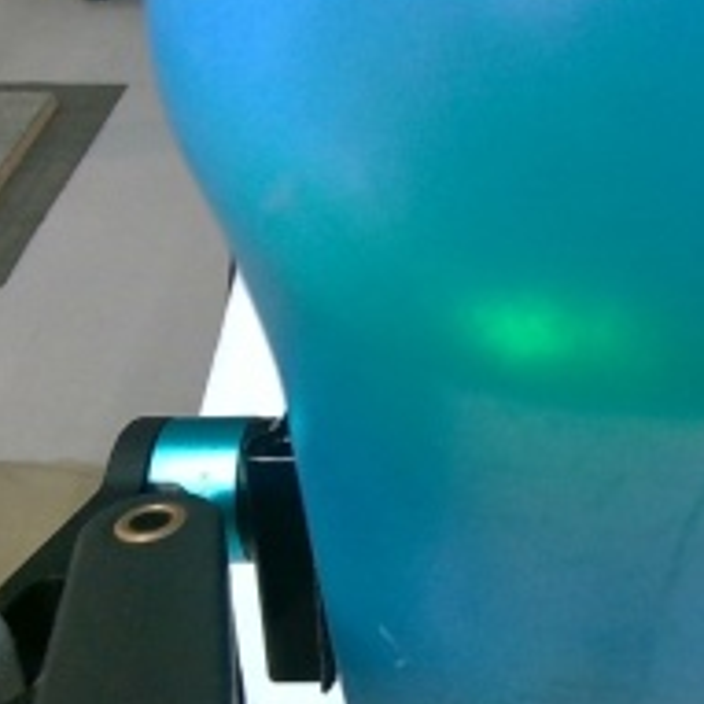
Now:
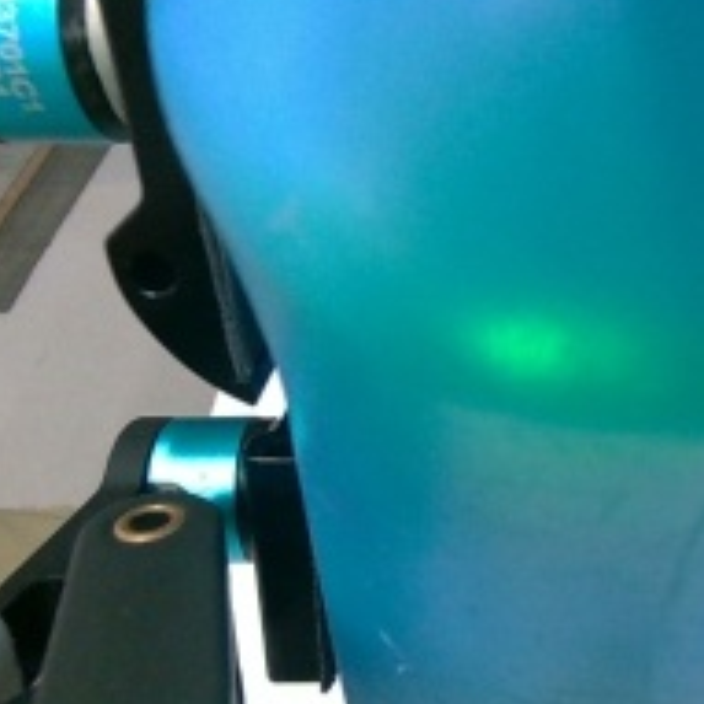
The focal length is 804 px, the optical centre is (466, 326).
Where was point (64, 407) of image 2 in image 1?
[59, 380]
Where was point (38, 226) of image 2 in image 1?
[32, 202]
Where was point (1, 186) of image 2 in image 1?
out of view
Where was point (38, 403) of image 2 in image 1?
[33, 376]
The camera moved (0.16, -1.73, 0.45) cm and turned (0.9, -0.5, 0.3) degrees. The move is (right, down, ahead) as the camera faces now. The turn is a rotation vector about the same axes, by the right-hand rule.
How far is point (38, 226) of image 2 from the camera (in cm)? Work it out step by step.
Same point in image 1: (32, 202)
Lens distortion: small
With the camera's turn undone = (32, 202) rotated by (-0.9, 0.5, -0.3) degrees = (41, 218)
Parallax in y = 218 - 226 = -8 px, too small to triangulate
Estimated depth ~ 143.4 cm
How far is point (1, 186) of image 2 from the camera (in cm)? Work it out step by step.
Same point in image 1: out of view, so can't triangulate
Estimated depth ~ 147.1 cm
